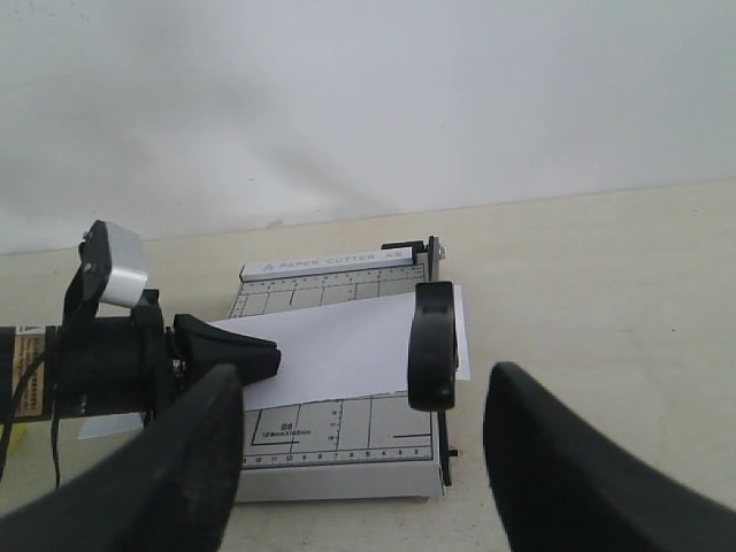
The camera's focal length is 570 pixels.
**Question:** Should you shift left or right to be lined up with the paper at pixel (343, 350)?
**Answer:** left

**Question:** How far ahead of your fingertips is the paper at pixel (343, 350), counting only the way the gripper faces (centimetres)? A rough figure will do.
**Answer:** 28

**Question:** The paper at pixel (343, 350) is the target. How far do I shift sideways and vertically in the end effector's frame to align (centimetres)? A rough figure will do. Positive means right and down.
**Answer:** (-1, 15)

